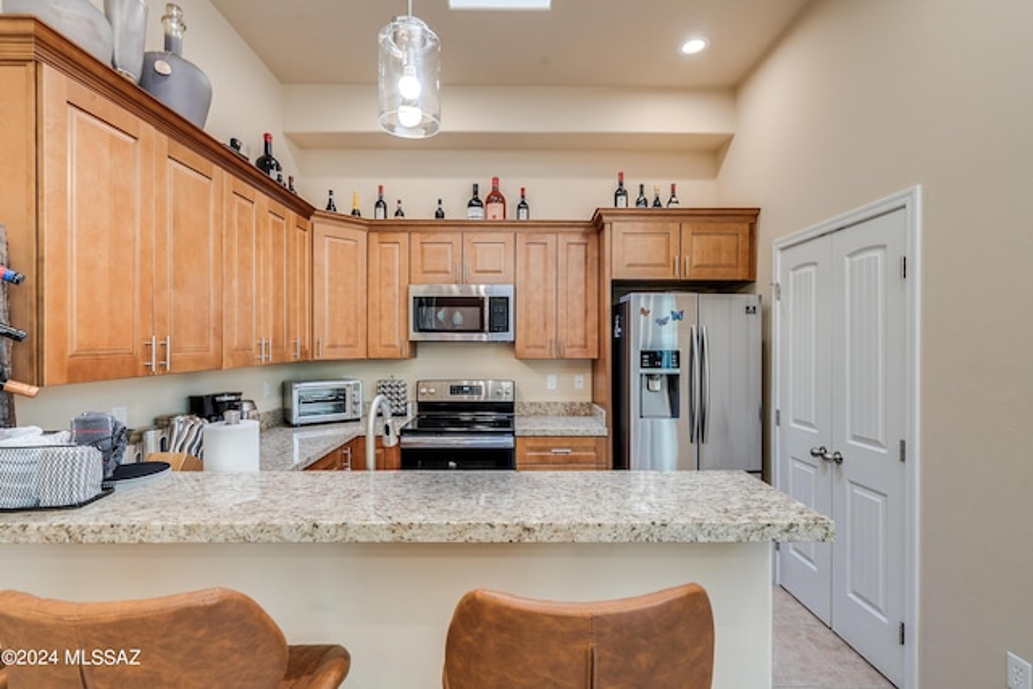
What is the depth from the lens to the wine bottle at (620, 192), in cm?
364.1
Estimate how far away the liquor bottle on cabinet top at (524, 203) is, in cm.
367.0
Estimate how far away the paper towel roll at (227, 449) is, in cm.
149.7
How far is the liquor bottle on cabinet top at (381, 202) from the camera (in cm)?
372.3
